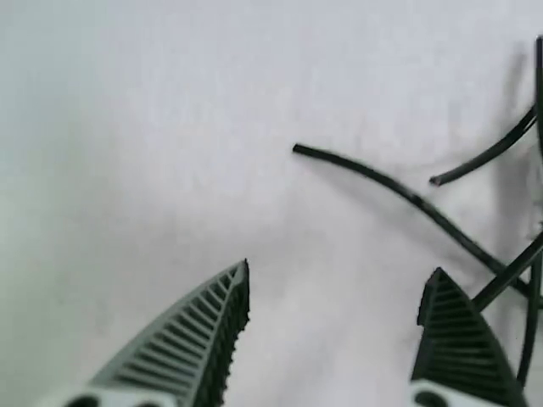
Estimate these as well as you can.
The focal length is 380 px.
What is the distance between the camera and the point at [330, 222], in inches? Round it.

Roughly 7 inches

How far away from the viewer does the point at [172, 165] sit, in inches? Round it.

Roughly 7 inches

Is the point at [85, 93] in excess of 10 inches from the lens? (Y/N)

N

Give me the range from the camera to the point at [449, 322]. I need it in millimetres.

Roughly 95 millimetres

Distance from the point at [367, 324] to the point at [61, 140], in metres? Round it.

Roughly 0.17 metres

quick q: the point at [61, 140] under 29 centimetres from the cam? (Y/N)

Y

